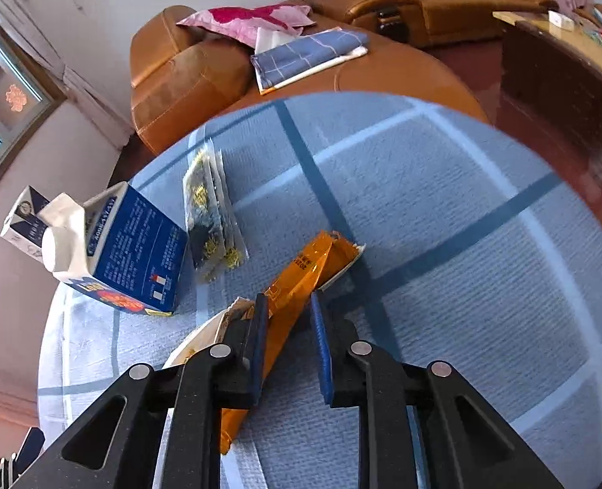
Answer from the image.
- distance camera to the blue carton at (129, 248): 14.9cm
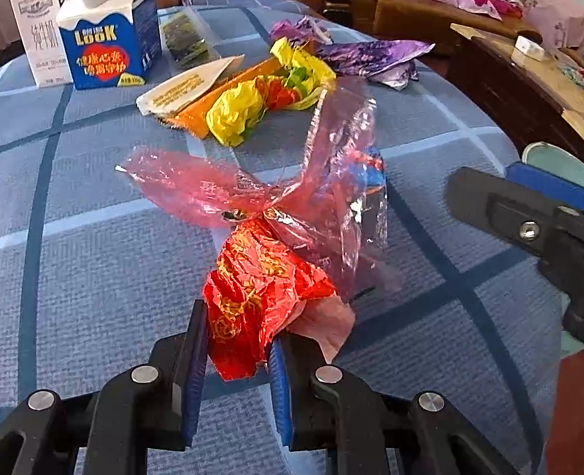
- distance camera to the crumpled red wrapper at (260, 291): 10.8cm
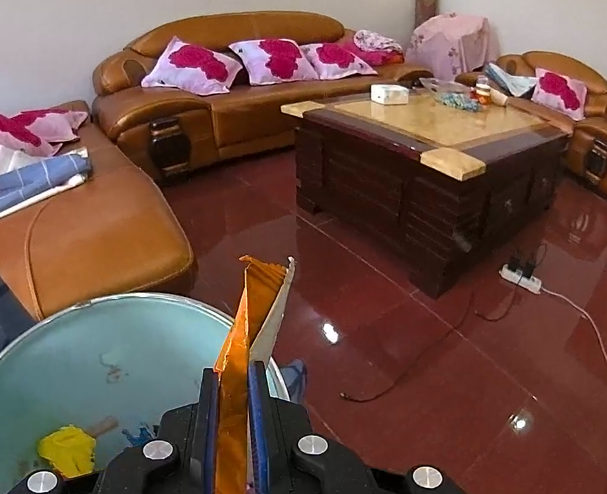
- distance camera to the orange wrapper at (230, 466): 9.6cm
